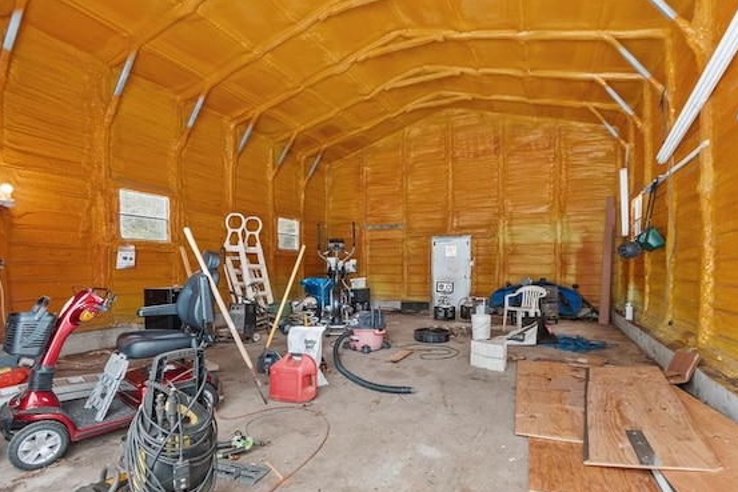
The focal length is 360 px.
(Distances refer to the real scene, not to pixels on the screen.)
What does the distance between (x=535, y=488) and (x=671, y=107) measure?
4542 millimetres

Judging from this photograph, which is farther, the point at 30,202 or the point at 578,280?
the point at 578,280

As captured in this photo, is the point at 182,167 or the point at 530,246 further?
the point at 530,246

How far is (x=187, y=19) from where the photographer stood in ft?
15.8

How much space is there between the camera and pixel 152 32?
4.87m

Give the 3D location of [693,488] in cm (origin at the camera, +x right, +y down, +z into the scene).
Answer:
(159, 119, 164)

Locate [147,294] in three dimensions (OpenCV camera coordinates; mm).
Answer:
(-3052, 682, 5249)

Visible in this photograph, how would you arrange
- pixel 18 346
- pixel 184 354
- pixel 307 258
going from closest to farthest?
pixel 184 354 → pixel 18 346 → pixel 307 258

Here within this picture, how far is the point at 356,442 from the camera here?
2424 millimetres

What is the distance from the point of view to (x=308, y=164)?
30.8ft

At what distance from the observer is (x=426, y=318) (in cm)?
800

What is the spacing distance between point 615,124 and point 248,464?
8.23 meters

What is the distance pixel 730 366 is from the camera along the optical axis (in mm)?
2624

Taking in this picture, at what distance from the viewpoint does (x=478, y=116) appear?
8.55m

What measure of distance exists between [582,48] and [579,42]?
0.16 m

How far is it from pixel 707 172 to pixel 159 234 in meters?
6.96

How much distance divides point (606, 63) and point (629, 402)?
501 centimetres

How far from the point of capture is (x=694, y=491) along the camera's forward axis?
1.62 metres

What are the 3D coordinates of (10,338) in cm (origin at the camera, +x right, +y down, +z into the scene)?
(-223, 58, 240)

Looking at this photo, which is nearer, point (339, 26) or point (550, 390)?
point (550, 390)

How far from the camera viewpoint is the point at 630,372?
9.98 ft

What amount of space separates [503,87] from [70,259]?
24.6ft

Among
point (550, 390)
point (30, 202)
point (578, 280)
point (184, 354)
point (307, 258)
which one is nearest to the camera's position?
point (184, 354)
